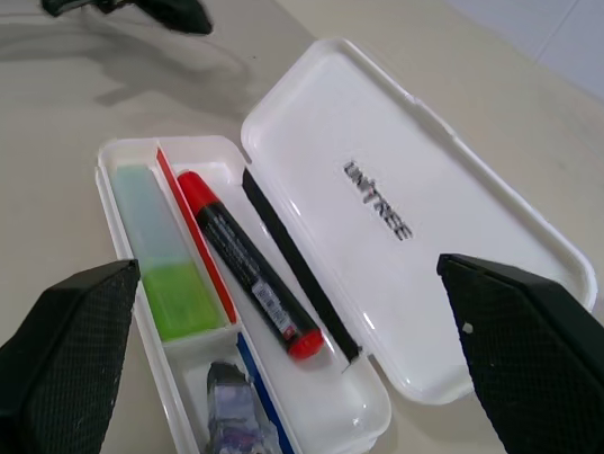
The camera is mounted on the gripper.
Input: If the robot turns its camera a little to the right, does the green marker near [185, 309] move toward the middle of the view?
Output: no
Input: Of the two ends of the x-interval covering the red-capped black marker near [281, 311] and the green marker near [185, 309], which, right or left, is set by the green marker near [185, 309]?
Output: left
